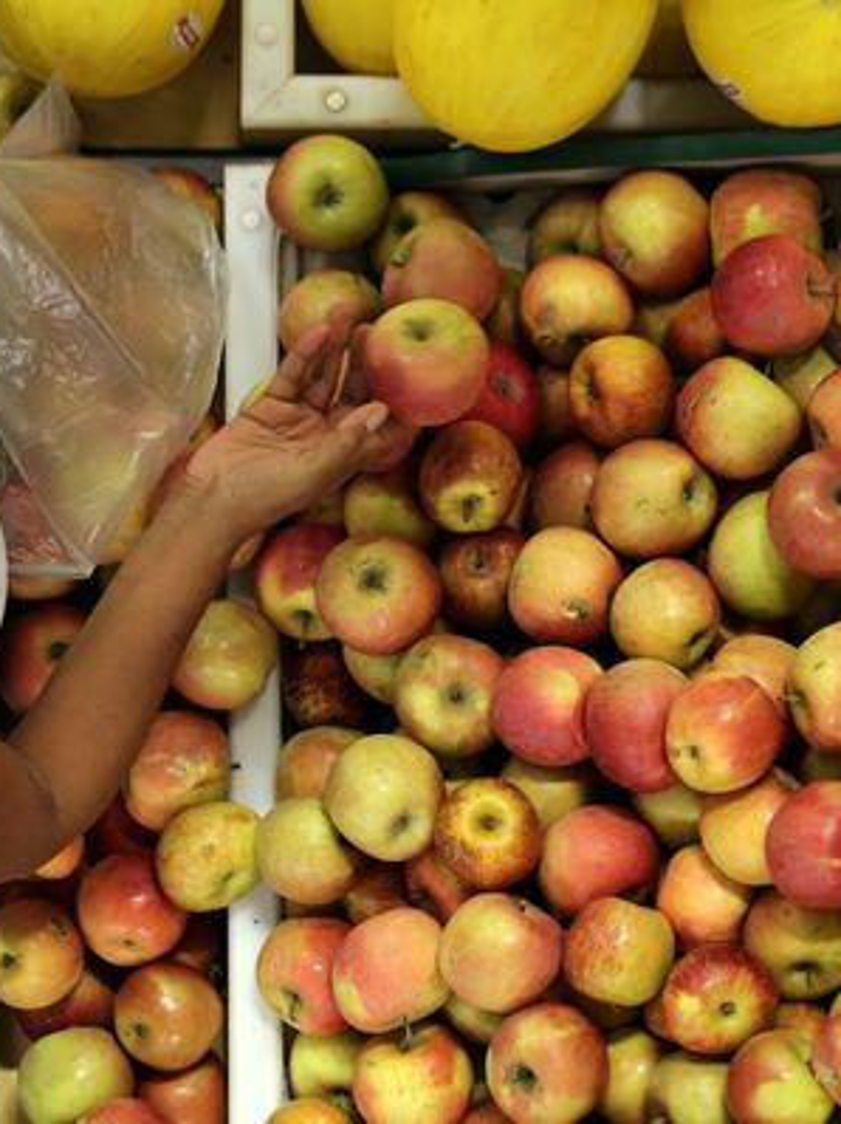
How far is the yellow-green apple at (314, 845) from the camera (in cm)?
215.8
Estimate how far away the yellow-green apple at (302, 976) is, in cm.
214.8
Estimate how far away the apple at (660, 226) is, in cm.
222.9
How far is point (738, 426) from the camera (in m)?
2.14
